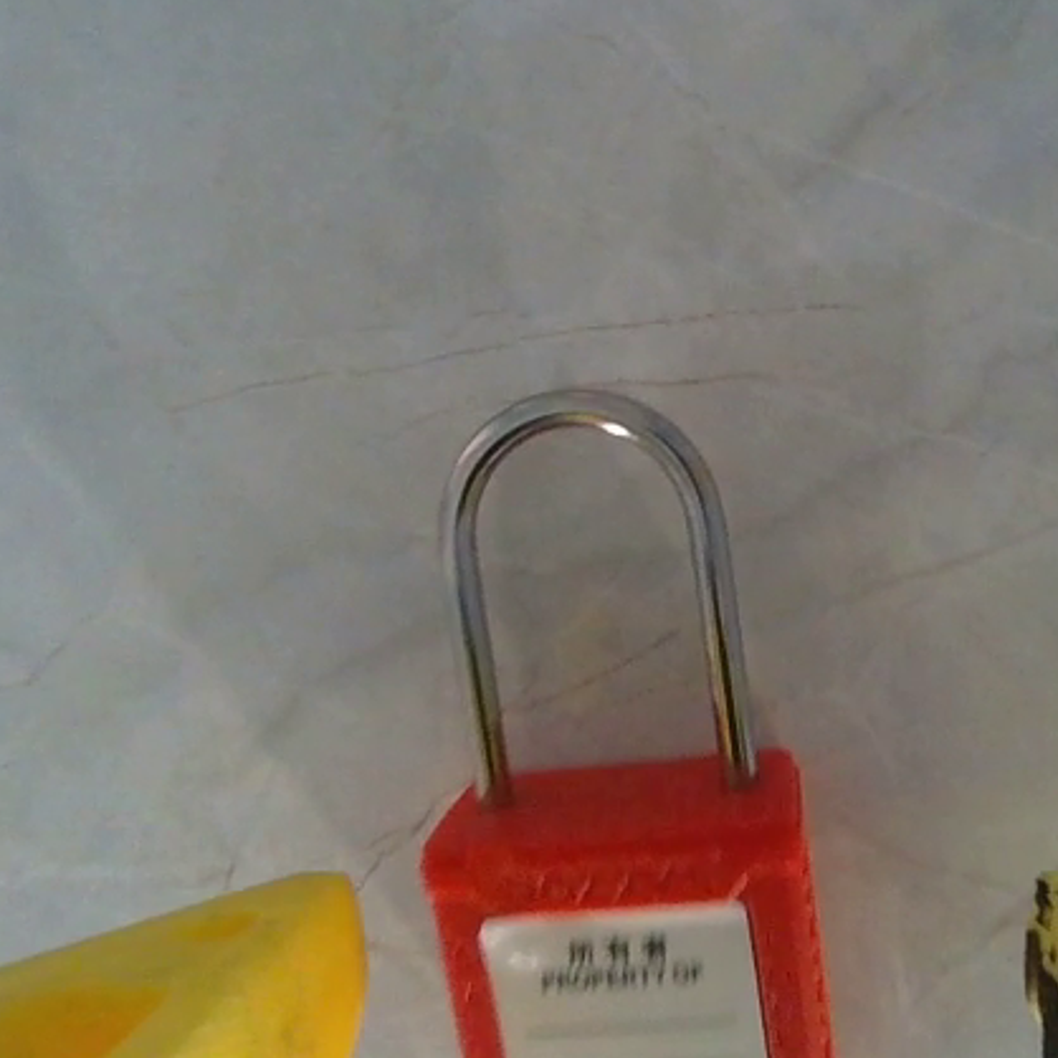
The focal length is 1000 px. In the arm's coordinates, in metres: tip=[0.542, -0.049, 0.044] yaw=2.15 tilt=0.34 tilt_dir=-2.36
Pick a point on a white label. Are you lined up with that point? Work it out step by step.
White label: pixel (634, 1018)
Where the gripper would land: (695, 905)
Gap right in the image ≈ -0.006 m
Gap up in the image ≈ -0.013 m
Image right, in the arm's axes = (cos(yaw), sin(yaw)) = (cos(2.15), sin(2.15)) = (-0.547, 0.837)
Image up, in the arm's axes = (-sin(yaw), cos(yaw)) = (-0.837, -0.547)
Move = gap right × image right + gap up × image up = -0.006 × (-0.547, 0.837) + (-0.013) × (-0.837, -0.547) = (0.014, 0.002) m
Goal = tip + move = (0.542, -0.049) + (0.014, 0.002) = (0.556, -0.047) m
Distance to move = √(0.014² + 0.002²) = 0.014 m
Lined up (within 0.02 m)? 0.014 < 0.02, so yes
